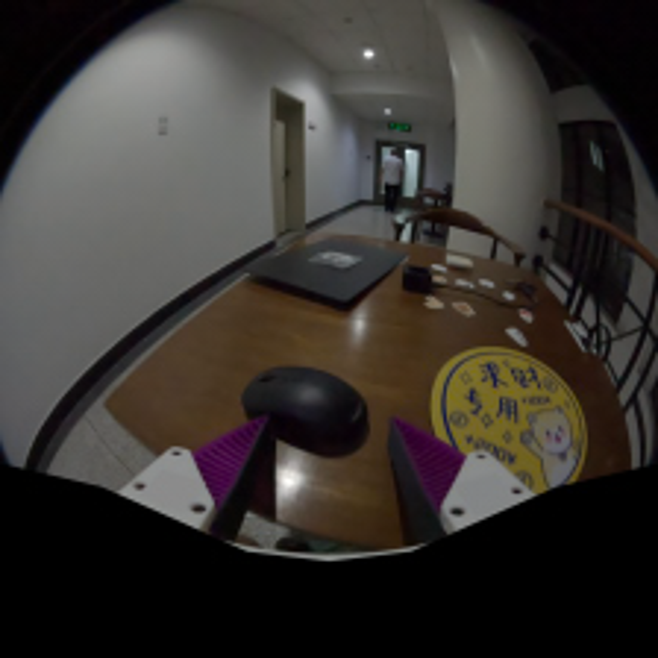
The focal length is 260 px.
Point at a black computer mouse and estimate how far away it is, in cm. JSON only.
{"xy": [312, 409], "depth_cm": 17.8}
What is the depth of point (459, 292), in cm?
43.4
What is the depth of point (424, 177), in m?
5.477
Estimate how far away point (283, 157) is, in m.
2.955
